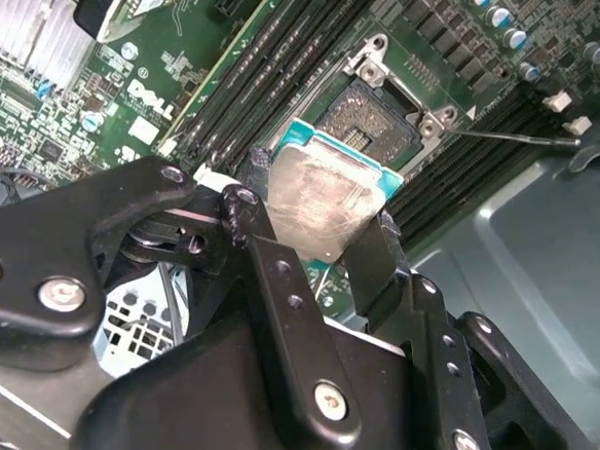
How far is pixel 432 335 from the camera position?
0.094 meters

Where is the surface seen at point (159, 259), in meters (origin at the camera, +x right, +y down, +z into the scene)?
(-0.035, 0.009, 0.101)

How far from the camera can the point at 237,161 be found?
0.235m

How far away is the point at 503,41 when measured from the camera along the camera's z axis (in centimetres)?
20.2

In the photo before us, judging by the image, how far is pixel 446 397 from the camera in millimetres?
77

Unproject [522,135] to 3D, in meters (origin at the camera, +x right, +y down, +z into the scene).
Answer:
(0.123, -0.050, 0.228)

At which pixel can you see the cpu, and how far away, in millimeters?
(323, 197), 143 millimeters

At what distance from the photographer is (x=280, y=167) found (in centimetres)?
13.7

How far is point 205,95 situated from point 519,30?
156 millimetres

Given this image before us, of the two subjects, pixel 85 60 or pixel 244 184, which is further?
pixel 85 60

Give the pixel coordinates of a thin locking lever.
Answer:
[505, 137]

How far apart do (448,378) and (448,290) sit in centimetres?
17.2

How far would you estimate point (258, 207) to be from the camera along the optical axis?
111 mm

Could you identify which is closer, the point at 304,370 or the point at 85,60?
the point at 304,370

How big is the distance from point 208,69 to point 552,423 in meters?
0.199

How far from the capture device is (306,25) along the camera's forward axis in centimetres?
19.6

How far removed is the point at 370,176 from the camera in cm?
14.0

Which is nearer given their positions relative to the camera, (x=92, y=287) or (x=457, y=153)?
(x=92, y=287)

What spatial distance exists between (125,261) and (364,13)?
163 mm
